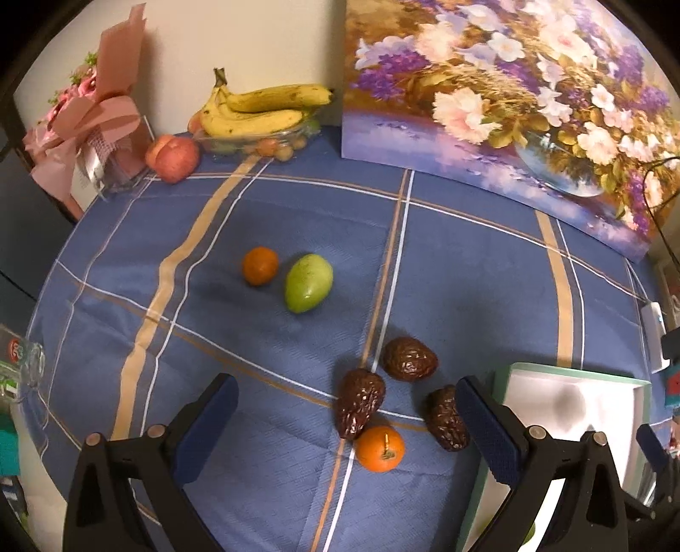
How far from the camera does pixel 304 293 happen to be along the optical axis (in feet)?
0.678

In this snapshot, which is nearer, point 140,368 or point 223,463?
point 223,463

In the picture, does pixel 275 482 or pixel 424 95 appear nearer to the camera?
pixel 275 482

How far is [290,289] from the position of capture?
208 millimetres

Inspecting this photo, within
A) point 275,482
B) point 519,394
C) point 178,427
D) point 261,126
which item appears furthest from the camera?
point 261,126

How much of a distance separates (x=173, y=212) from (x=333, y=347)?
0.285m

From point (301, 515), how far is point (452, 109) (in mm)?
433

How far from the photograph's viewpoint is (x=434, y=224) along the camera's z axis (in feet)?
0.866

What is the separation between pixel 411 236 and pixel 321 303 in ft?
0.379

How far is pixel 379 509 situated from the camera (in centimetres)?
15.4

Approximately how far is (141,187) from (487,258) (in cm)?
54.2

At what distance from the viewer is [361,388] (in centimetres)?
17.3

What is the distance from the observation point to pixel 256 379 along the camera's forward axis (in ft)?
0.658

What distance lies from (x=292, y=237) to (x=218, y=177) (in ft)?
0.585

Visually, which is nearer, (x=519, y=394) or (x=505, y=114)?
(x=519, y=394)

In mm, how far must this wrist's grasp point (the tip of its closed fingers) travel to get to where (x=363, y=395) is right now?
55

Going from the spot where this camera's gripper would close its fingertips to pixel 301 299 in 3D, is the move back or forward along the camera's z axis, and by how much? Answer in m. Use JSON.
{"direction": "forward", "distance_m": 0.076}

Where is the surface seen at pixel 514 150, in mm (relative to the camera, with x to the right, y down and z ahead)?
(215, -186, 237)

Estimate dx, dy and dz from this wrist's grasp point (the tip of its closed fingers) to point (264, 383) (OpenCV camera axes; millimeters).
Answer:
(-65, 36, 69)

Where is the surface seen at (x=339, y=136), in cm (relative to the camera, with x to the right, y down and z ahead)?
(-0.7, -25.2, 35.0)

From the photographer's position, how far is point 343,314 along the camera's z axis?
22.4cm

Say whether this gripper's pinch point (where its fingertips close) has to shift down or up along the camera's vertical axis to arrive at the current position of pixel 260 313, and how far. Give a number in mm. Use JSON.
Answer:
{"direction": "up", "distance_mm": 21}

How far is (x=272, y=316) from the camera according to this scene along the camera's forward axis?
22.4 centimetres

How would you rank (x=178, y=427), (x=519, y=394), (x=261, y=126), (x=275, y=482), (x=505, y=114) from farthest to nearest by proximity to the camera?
1. (x=261, y=126)
2. (x=505, y=114)
3. (x=519, y=394)
4. (x=275, y=482)
5. (x=178, y=427)

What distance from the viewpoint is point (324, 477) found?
0.167 meters

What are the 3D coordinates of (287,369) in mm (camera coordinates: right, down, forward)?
(-46, 58, 205)

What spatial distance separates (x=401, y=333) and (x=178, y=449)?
0.188 metres
